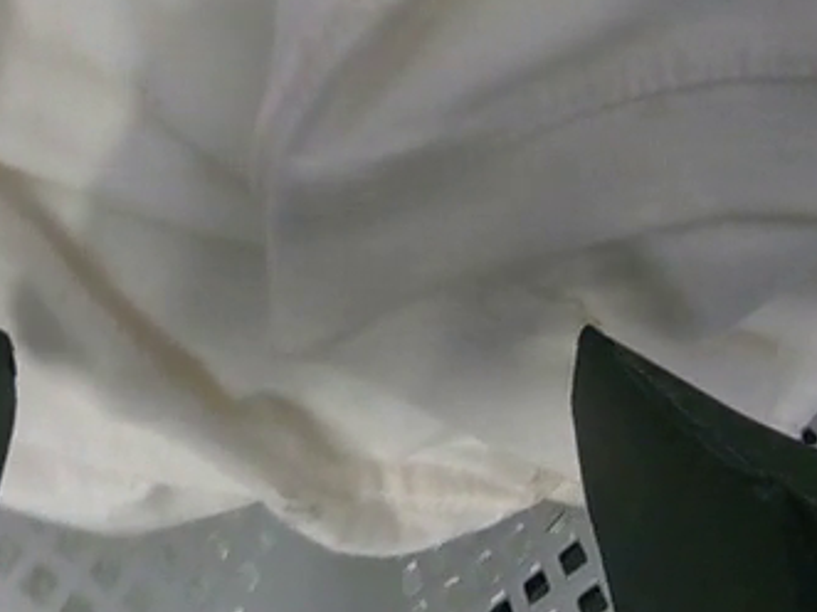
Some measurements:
Euclidean distance, fingertips → the cloth located at (299, 35) in metres? Answer in a sentence. -> Measured at the fingertips, my distance to the cloth located at (299, 35) is 0.050 m.
